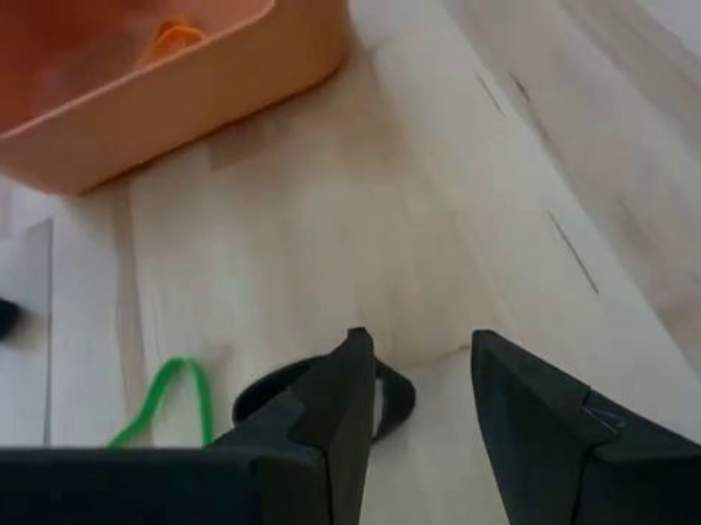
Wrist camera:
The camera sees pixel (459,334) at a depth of 15.9 cm.
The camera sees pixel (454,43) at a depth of 21.9 cm.
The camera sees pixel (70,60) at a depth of 29.2 cm.
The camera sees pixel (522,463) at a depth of 7.5 cm.
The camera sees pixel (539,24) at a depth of 20.9 cm.
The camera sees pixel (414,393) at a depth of 15.4 cm.
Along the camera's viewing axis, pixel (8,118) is 26.0 cm out.
